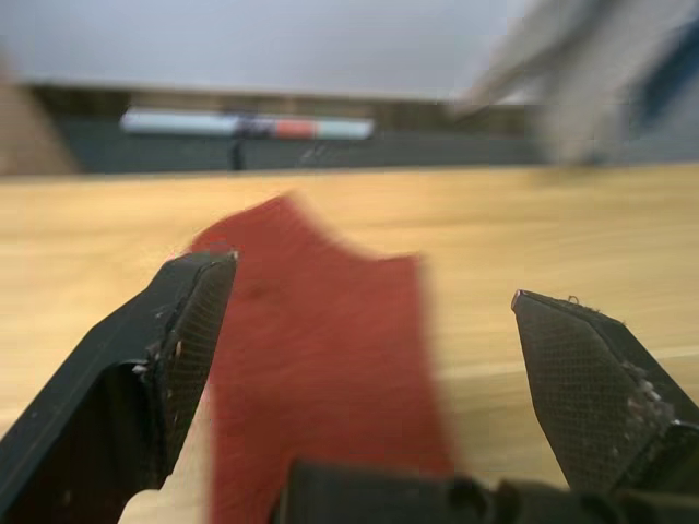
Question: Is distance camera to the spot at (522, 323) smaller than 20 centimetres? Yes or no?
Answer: Yes

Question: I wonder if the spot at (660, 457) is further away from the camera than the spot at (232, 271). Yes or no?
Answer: No

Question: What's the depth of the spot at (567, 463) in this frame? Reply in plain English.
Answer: It's about 7.8 centimetres away.

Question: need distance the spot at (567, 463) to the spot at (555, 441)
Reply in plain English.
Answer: About 0.5 centimetres, straight-line.

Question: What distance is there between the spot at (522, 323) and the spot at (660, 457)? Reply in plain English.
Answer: I'd say 4.3 centimetres.

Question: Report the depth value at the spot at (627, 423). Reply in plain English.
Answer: I'd estimate 6.5 centimetres.

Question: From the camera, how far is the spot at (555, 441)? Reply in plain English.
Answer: I'd estimate 8.3 centimetres.

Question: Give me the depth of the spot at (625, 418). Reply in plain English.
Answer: That's 6.6 centimetres.

